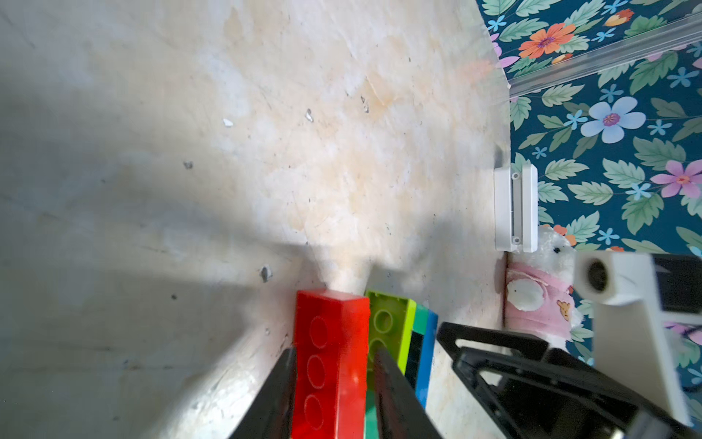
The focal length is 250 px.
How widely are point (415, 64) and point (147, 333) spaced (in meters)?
0.264

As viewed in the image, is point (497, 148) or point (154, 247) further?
point (497, 148)

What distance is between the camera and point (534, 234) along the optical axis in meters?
0.444

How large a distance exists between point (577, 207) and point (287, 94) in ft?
2.384

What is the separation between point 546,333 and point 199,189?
0.567 metres

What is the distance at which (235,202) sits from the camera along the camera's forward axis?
0.339 ft

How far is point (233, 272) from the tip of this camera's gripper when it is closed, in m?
0.054

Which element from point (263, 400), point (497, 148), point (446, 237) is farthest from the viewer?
point (497, 148)

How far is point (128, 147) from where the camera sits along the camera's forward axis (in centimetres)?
7.9

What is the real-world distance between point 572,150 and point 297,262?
0.744m

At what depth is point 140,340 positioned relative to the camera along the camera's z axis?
80 mm

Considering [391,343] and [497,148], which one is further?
[497,148]

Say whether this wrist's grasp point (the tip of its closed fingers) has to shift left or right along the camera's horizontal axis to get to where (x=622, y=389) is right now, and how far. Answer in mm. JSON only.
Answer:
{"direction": "right", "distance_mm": 145}

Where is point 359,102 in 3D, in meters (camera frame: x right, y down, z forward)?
(0.014, -0.075, 0.166)

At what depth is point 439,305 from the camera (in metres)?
0.254

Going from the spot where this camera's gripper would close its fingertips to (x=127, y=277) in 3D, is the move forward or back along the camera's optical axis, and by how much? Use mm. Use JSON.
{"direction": "back", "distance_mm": 17}

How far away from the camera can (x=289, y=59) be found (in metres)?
0.125

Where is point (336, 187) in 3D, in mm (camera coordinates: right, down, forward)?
(-1, -19, 147)

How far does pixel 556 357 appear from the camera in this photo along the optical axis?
0.551ft

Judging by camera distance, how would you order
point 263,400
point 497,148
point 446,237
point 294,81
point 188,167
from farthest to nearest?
1. point 497,148
2. point 446,237
3. point 294,81
4. point 188,167
5. point 263,400

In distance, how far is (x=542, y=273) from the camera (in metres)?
0.455

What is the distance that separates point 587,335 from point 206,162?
2.618 ft

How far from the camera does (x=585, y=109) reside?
0.559 m

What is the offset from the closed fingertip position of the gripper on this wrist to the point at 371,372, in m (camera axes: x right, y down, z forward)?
(0.017, 0.024, 0.034)

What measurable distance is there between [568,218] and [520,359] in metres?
0.615

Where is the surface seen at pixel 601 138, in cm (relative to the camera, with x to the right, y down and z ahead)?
(58.0, -17.0, 54.0)

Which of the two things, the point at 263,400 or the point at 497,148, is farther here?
the point at 497,148
